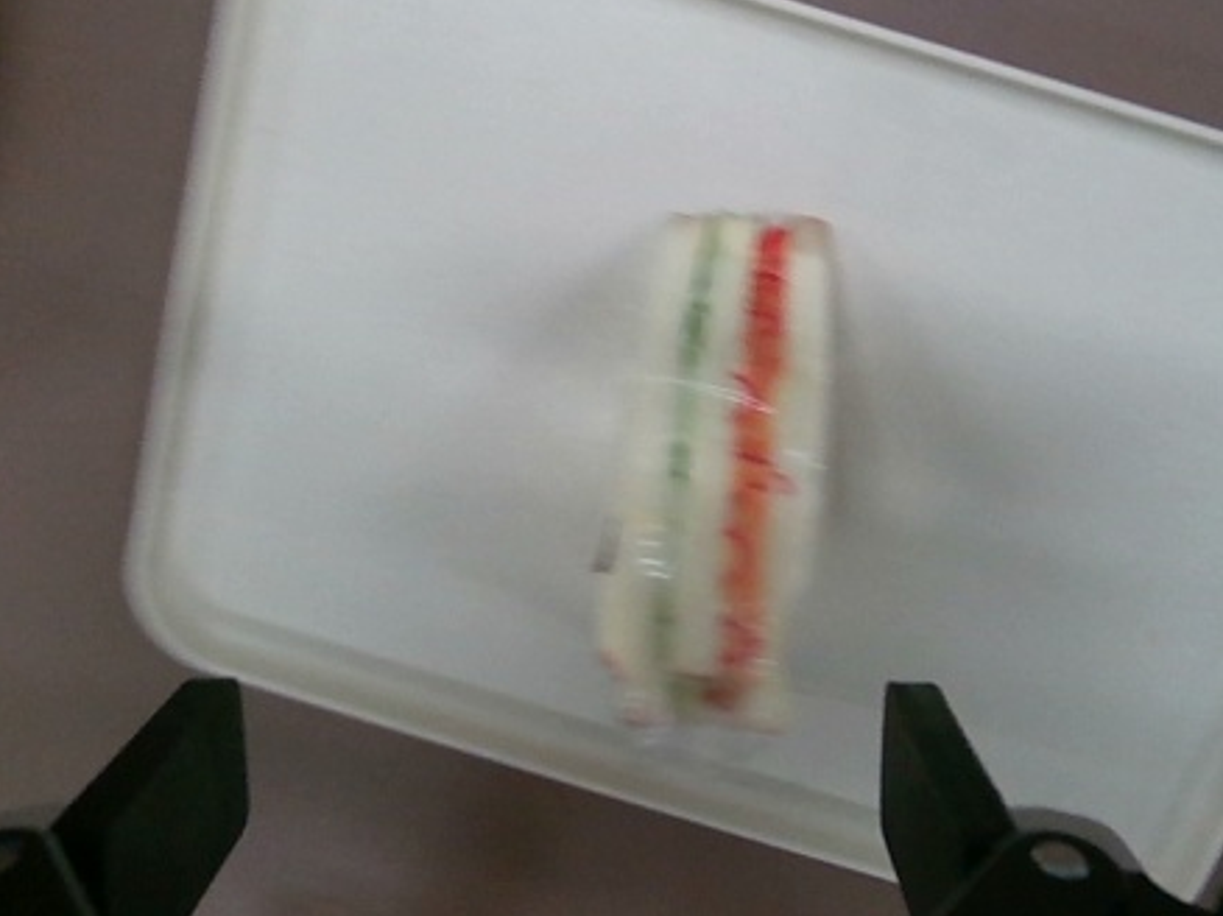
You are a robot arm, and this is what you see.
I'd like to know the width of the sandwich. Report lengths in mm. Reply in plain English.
58 mm wide.
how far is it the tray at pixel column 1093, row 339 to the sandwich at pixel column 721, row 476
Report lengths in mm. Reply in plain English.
I'd say 125 mm.
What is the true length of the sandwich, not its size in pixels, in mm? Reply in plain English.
Roughly 146 mm at its longest.
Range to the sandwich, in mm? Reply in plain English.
Its depth is about 295 mm.
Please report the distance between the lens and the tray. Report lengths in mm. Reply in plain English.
Looks like 328 mm.
